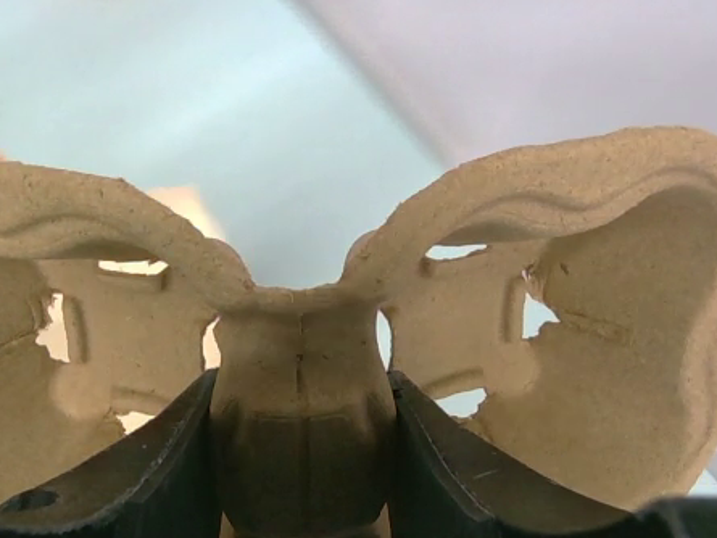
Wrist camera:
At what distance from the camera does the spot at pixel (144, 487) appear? 7.5 centimeters
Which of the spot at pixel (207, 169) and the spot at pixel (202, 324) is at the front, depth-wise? the spot at pixel (202, 324)
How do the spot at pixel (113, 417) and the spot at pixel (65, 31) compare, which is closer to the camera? the spot at pixel (113, 417)
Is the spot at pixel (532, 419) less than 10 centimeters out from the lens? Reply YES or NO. NO
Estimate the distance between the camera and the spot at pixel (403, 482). 10.4 centimeters
